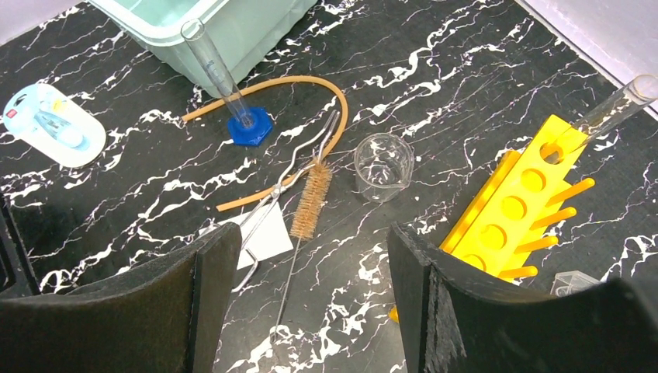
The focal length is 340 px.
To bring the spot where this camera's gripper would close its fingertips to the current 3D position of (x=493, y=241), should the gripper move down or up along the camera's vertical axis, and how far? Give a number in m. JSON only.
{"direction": "down", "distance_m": 0.025}

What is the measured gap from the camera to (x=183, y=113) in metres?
0.44

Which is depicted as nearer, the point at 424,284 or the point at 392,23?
the point at 424,284

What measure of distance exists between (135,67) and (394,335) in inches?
18.85

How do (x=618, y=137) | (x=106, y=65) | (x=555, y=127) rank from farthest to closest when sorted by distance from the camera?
(x=106, y=65), (x=618, y=137), (x=555, y=127)

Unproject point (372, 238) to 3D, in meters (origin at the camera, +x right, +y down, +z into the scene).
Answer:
(0.047, 0.053, 0.373)

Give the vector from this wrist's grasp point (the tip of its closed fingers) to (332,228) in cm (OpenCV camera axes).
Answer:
(1.1, 2.6, 23.0)

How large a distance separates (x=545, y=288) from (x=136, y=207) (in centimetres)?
46.7

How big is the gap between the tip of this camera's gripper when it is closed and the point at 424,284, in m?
0.07

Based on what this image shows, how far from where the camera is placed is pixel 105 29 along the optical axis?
1.606 ft

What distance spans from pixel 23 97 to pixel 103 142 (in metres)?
0.15

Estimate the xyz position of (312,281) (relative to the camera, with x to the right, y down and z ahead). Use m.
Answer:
(-0.019, 0.099, 0.363)

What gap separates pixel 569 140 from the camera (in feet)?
0.89

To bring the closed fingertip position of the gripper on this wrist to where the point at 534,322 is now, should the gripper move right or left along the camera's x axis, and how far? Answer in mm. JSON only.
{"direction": "right", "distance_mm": 38}

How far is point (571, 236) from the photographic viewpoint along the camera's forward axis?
1.180ft

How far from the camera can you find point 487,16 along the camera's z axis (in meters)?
0.45

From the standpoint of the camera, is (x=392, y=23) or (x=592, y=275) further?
(x=392, y=23)

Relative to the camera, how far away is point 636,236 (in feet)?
1.17

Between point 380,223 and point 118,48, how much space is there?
0.44m

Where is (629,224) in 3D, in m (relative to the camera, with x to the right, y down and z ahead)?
(0.324, 0.037, 0.359)

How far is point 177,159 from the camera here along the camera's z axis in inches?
16.44

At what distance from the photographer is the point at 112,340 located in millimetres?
61

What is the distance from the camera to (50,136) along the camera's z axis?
0.44m

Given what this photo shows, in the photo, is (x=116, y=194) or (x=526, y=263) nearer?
(x=526, y=263)

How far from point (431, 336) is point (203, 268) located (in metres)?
0.07

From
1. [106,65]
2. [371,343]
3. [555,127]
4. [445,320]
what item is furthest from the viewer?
[106,65]

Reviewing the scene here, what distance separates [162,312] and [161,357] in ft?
0.03
